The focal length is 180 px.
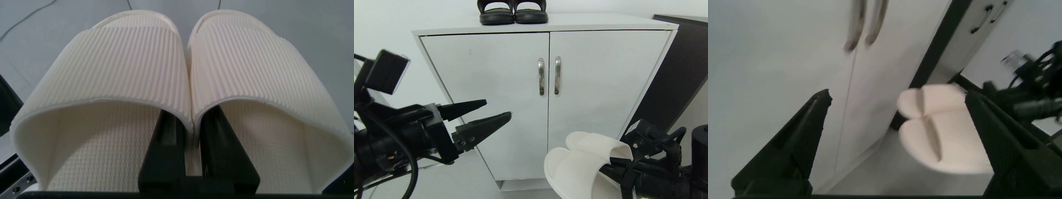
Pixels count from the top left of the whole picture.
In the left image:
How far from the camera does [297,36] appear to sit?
36.4 cm

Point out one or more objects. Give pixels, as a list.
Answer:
- white slippers [127, 61]

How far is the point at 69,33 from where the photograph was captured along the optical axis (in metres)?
0.912

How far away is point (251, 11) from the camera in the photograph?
418 mm
